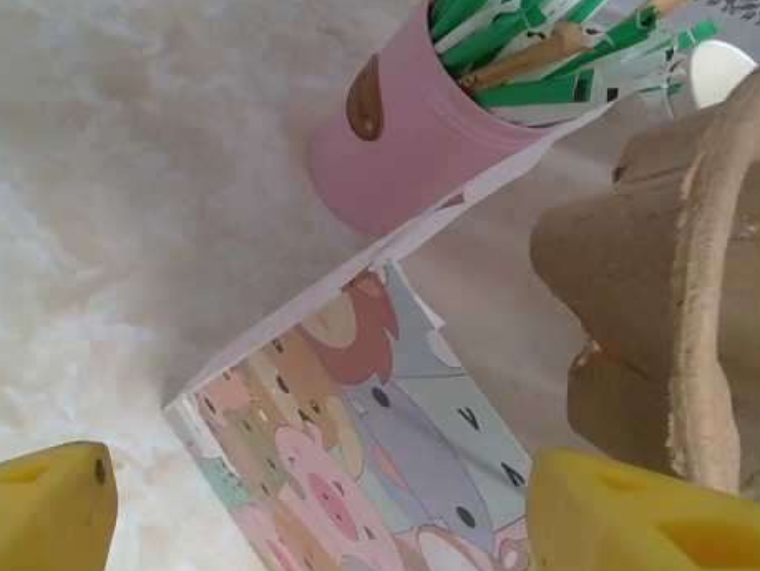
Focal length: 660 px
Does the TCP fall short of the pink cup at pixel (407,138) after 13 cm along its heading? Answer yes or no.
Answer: Yes.
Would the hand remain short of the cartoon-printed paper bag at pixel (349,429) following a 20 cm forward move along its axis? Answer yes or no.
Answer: No.
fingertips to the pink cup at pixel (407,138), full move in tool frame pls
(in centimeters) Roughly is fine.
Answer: 5 to the right / 4 down / 29 forward
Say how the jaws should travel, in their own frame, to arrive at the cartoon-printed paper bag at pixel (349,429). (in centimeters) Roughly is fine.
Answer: 1 to the right / 8 down / 9 forward
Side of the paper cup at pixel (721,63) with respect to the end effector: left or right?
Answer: right
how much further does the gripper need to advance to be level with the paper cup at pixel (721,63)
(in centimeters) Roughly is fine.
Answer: 32
